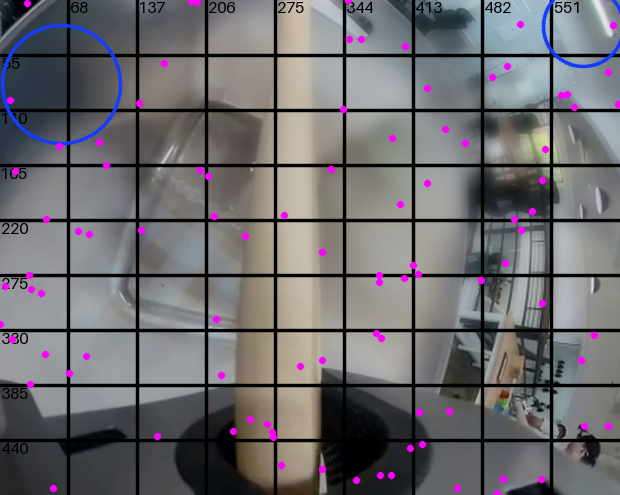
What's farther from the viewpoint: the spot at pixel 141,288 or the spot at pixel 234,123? The spot at pixel 234,123
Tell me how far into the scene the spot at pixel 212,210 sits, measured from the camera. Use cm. 26.0 cm
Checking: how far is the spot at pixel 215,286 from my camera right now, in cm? 25.1 cm
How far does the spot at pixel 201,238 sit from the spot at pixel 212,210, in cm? 4.0 cm
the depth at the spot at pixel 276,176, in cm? 7.7 cm
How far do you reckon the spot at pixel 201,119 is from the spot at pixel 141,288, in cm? 24.5 cm
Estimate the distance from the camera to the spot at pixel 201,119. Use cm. 25.9 cm
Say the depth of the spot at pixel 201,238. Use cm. 25.0 cm
